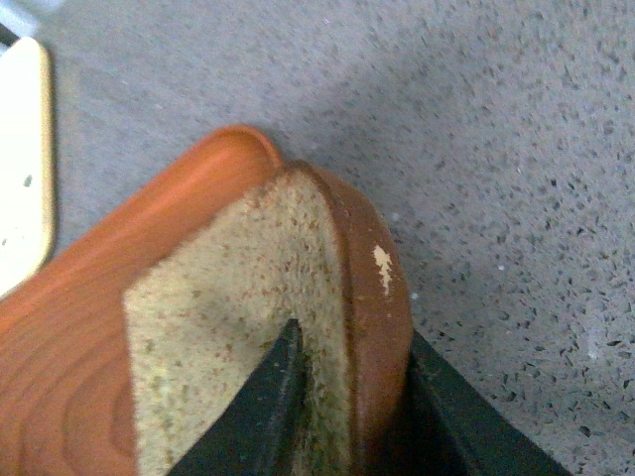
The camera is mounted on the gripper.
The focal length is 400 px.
From the camera's point of view, is point (77,270) or point (433,88) farther away?
point (77,270)
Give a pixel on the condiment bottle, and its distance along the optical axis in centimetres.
can't see any condiment bottle
does the camera sit more than 50 centimeters from the brown tray near (49,397)
no
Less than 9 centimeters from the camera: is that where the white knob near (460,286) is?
white knob not visible
Find the distance between point (392,112) and the camera.
15.9 centimeters
Where in the image can you see the top slice?
(228,327)
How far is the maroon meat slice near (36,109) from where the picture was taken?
not in the image
